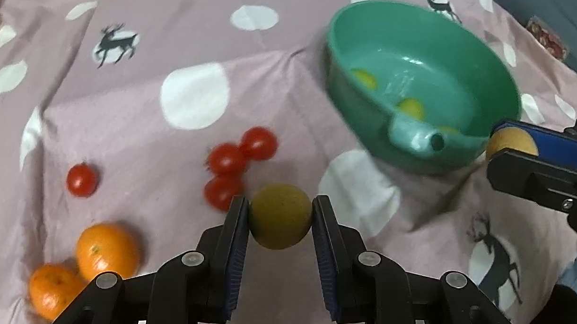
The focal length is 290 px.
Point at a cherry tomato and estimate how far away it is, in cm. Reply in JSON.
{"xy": [258, 143], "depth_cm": 23.2}
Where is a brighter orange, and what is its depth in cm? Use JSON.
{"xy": [103, 246], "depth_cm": 14.9}
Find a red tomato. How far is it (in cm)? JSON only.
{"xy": [83, 180], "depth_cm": 19.6}
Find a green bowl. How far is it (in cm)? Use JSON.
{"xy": [419, 56], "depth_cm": 33.0}
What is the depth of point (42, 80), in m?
0.284
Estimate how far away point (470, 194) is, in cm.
21.7
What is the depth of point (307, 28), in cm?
38.5
